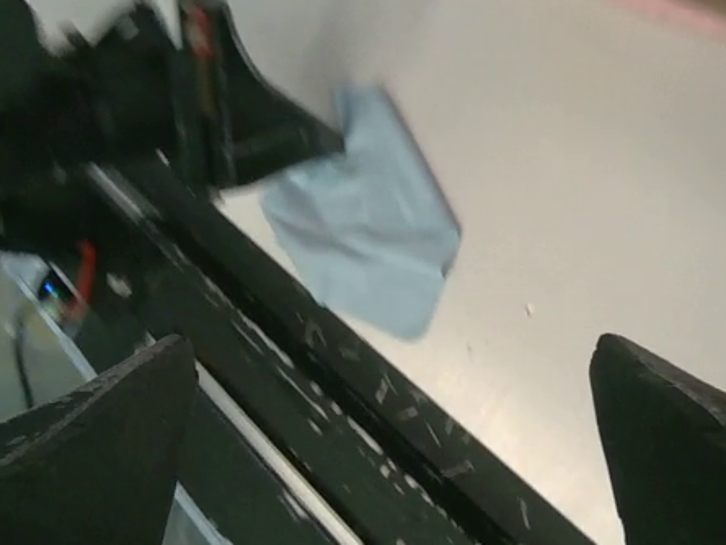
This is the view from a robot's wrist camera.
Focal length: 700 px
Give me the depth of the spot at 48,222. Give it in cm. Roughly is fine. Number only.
51
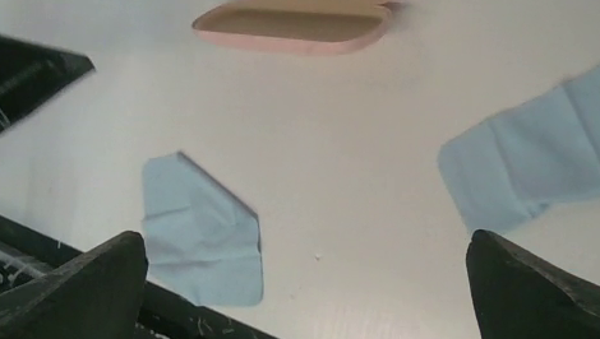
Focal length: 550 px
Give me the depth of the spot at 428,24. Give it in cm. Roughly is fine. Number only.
36
